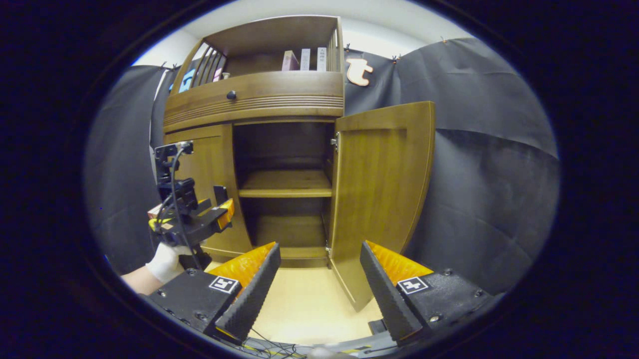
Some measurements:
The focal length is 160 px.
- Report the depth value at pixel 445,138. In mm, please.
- Approximately 592mm.
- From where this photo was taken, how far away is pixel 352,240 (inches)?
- Roughly 13.5in.
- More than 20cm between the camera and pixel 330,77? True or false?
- true
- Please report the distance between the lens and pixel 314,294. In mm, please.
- Its depth is about 432mm.
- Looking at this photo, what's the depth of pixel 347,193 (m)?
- 0.361m.
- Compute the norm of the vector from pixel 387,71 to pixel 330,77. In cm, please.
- Looks like 94.0cm.
